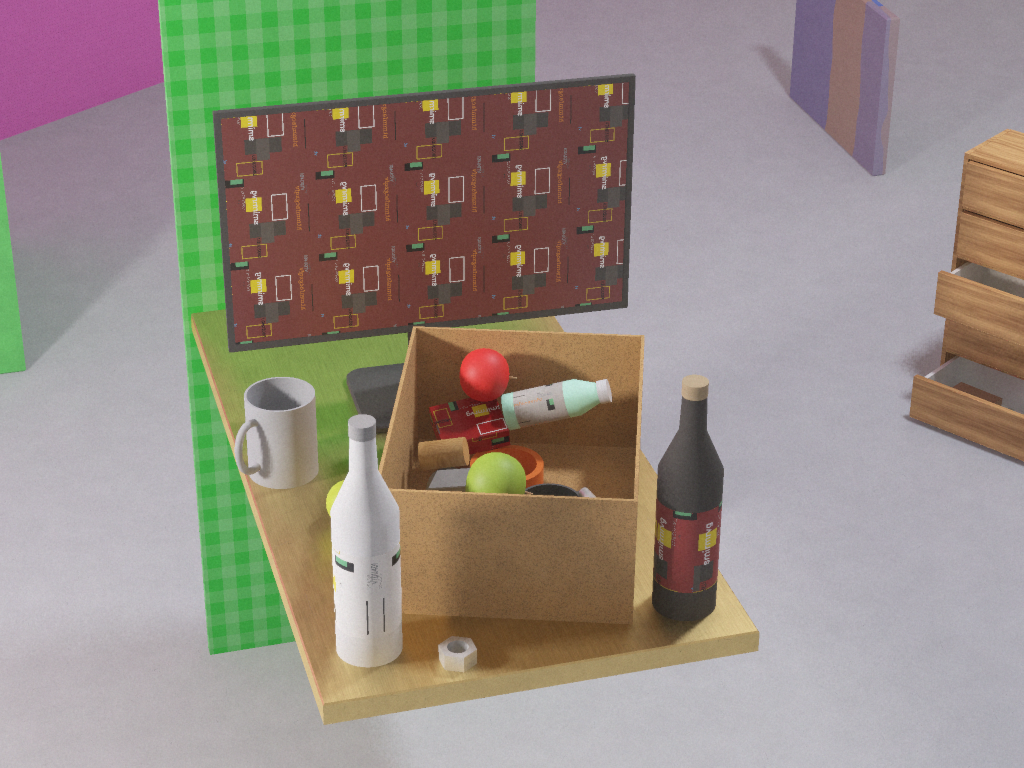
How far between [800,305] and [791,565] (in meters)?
0.985

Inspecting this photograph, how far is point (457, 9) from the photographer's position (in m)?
3.124

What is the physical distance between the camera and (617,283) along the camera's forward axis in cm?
300.9

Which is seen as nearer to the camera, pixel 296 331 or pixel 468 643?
pixel 468 643

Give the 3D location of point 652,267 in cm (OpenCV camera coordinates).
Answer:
(30.6, -25.4, 477.6)

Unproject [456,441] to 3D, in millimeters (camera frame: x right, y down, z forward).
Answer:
(-69, 72, 2732)

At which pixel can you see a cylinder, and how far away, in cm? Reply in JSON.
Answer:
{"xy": [443, 453], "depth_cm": 272.9}

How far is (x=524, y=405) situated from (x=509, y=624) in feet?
1.109

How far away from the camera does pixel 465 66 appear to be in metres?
3.169

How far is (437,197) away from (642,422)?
1398mm

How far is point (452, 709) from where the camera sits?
3.418 metres

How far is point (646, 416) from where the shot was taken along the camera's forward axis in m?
4.213

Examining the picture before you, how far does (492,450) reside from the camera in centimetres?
280.2

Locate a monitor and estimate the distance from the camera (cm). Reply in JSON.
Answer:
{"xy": [423, 214], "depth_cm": 288.5}

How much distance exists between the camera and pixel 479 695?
2.478m

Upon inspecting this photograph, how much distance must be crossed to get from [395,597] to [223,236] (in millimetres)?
617

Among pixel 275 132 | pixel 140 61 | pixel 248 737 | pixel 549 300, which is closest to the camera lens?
pixel 275 132

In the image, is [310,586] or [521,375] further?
[521,375]

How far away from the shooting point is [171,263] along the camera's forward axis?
4.782 meters
